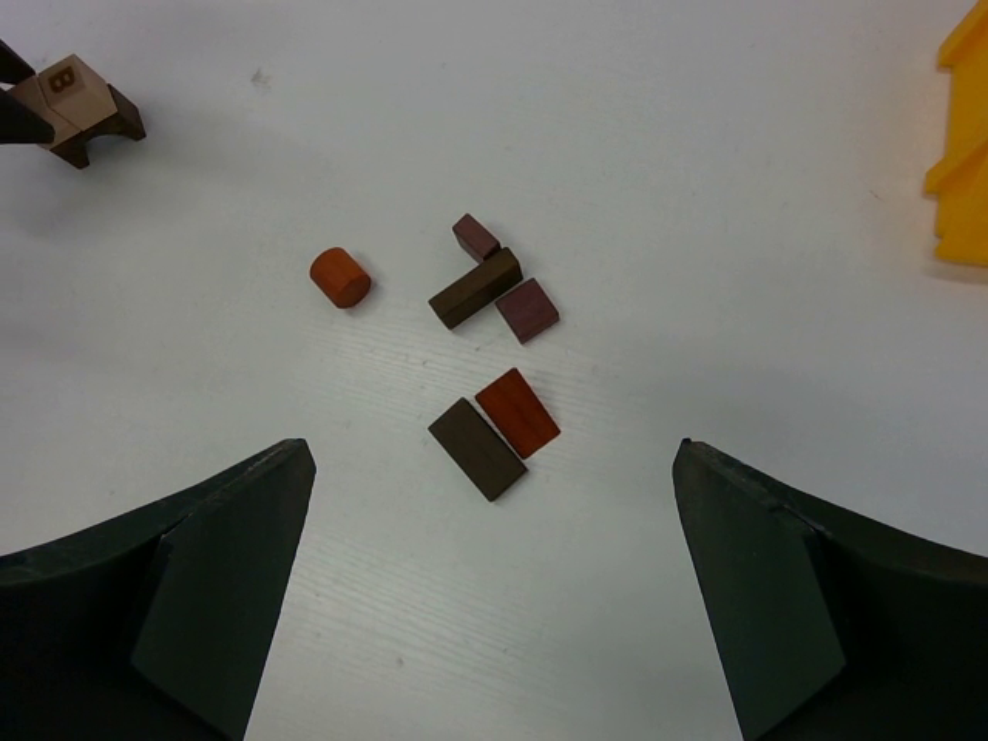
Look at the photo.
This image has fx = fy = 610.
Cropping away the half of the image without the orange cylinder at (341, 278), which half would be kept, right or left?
left

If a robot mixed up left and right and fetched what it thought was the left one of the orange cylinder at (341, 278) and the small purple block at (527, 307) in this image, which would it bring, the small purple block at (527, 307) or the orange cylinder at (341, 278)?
the small purple block

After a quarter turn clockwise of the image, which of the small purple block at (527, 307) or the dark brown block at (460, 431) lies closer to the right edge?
the small purple block

